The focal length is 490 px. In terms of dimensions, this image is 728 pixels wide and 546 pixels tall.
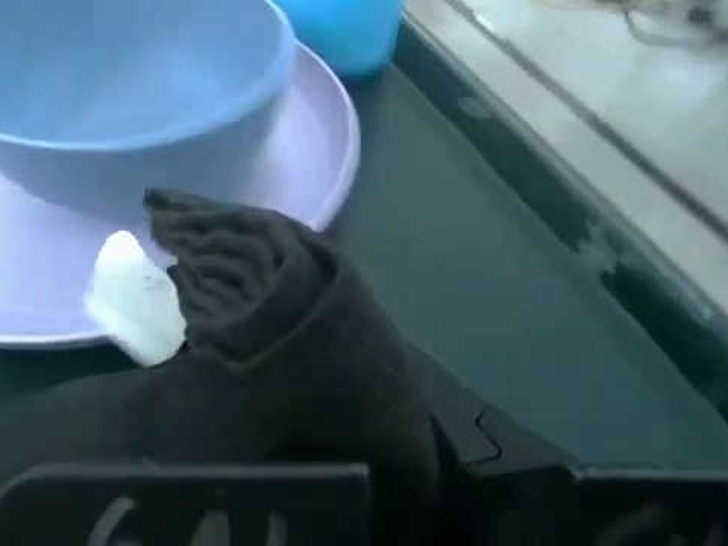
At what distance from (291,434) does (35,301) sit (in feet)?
0.618

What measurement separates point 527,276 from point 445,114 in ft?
0.451

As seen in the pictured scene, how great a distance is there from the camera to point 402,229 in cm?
27.4

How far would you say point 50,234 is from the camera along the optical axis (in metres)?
0.227

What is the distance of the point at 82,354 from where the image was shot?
0.203m

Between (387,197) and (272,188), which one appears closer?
(272,188)

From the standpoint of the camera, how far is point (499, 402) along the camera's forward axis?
0.221 metres

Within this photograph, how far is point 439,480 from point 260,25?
0.239 m

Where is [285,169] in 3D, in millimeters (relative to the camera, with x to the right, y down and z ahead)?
(-41, -54, 256)

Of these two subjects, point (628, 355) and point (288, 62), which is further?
point (628, 355)

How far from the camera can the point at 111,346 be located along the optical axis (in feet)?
0.670

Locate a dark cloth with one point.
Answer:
(291, 328)

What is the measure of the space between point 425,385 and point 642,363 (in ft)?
0.676

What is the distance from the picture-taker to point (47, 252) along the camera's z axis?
0.220 meters

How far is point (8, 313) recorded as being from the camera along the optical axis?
7.66 inches

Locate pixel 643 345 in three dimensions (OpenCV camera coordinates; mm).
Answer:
(139, 36, 250)

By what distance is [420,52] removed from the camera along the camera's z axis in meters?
0.355

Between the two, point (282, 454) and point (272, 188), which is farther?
point (272, 188)
